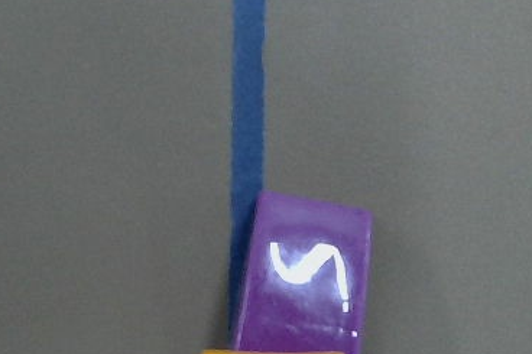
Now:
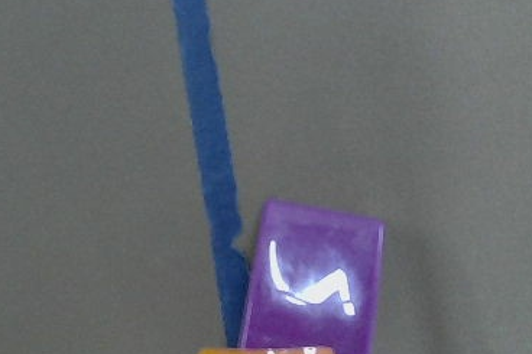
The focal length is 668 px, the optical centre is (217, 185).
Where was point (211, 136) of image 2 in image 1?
[248, 139]
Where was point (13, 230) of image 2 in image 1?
[42, 196]
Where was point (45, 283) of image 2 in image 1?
[63, 252]
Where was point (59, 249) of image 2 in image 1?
[83, 221]
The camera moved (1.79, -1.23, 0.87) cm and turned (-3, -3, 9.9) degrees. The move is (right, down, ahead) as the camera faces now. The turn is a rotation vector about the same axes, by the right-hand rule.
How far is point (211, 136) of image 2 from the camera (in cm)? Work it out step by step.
Same point in image 1: (248, 139)
Lens distortion: small
Without the rotation = (248, 139) rotated by (3, 3, -9.9) degrees = (272, 96)
Shift in x = 272 − 211 = 61 px
Pixels from centre = 272 − 217 = 55 px
Depth = (focal length × move right − pixels from centre × move ahead) / shift = (668 × 1.79 − 55 × 0.87) / 61 = (1195.72 − 47.85) / 61 = 1147.87 / 61 = 18.8 cm
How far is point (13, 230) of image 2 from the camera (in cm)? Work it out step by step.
Same point in image 1: (42, 196)
Lens distortion: small
Without the rotation = (42, 196) rotated by (3, 3, -9.9) degrees = (80, 188)
Shift in x = 80 − 13 = 67 px
Pixels from centre = 80 − 217 = -137 px
Depth = (focal length × move right − pixels from centre × move ahead) / shift = (668 × 1.79 − (-137) × 0.87) / 67 = (1195.72 − (-119.19)) / 67 = 1314.91 / 67 = 19.6 cm
